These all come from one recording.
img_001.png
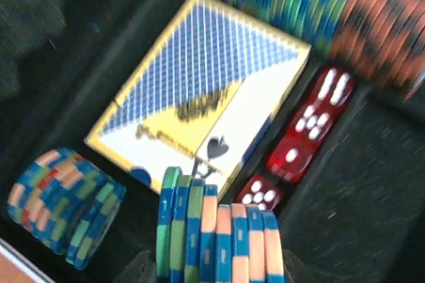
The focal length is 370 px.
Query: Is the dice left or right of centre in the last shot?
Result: right
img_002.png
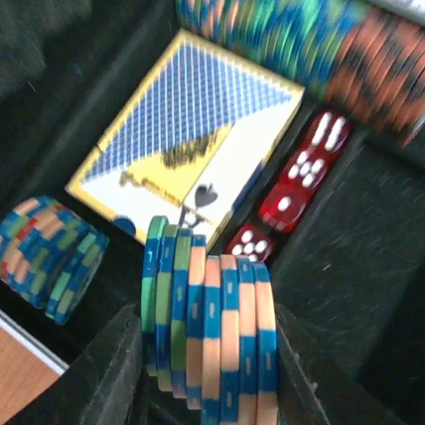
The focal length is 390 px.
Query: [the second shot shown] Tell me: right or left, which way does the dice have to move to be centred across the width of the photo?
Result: left
